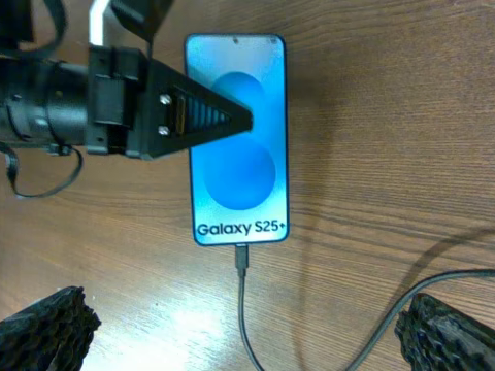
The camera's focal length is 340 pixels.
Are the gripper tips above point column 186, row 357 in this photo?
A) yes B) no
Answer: A) yes
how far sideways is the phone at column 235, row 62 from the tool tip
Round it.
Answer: 0.01 meters to the left.
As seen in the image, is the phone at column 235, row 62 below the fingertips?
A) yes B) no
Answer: B) no
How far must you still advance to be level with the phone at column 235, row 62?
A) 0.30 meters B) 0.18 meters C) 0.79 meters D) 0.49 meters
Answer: B) 0.18 meters
